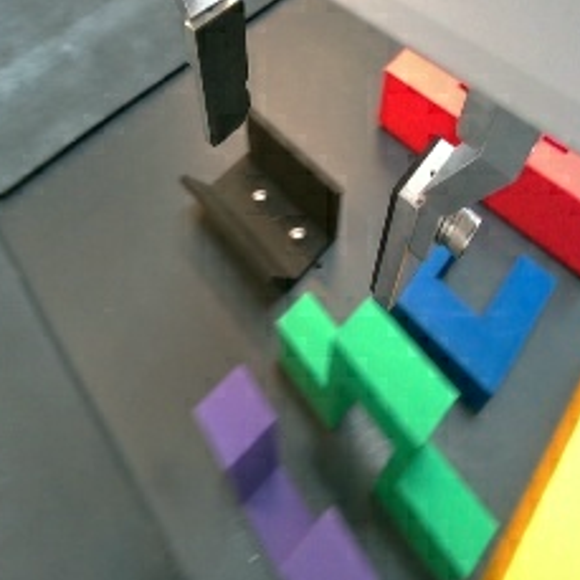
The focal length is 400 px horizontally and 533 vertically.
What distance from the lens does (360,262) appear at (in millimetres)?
360

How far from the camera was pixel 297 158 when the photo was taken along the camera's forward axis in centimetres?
34.9

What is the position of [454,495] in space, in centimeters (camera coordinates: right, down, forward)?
(9.7, 9.1, 23.7)

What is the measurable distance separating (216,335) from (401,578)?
0.19 metres

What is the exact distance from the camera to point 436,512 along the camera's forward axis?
23.3 centimetres

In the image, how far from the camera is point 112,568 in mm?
232

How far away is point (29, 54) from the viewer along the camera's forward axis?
400 mm

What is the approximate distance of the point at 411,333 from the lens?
316 mm

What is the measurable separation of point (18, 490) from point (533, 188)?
41.6 cm

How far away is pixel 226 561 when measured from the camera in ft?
0.87

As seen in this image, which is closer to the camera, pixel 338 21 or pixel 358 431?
pixel 358 431

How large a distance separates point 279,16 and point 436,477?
473 millimetres

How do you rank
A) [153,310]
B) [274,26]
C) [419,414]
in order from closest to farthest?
[419,414] < [153,310] < [274,26]

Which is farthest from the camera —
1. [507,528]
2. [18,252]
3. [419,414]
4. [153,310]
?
[18,252]

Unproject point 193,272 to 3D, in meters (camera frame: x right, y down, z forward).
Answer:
(-0.088, -0.012, 0.358)

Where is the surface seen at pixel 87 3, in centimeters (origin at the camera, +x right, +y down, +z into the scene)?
(-22.6, -24.0, 42.4)

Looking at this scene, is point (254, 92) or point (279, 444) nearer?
point (279, 444)

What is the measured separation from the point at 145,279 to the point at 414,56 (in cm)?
31.0

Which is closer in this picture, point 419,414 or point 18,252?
point 419,414

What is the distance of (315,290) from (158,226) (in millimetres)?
160

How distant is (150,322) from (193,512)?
12.5 centimetres

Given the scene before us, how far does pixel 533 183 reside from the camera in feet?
1.11

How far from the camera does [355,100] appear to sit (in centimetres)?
45.2
